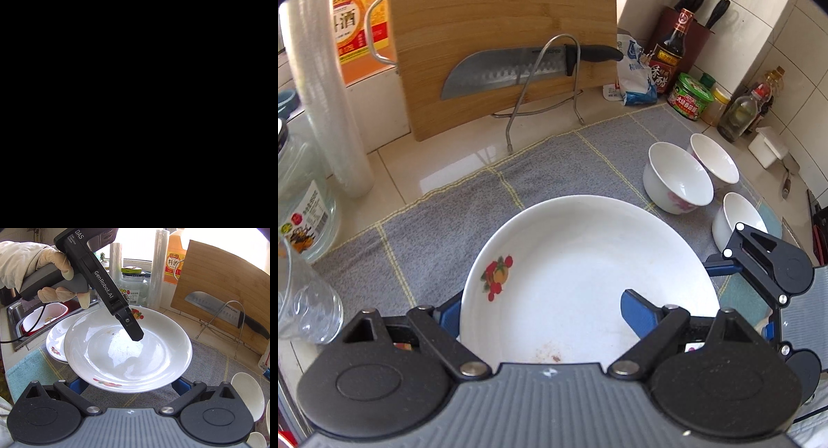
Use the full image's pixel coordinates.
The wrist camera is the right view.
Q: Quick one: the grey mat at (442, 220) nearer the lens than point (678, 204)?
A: yes
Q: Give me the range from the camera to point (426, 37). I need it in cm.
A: approximately 17.7 centimeters
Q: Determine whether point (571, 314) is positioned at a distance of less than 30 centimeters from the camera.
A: yes
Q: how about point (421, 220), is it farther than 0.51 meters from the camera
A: no
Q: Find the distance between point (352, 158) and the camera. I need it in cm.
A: approximately 20.9 centimeters
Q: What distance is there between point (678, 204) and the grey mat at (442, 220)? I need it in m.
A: approximately 0.277 meters
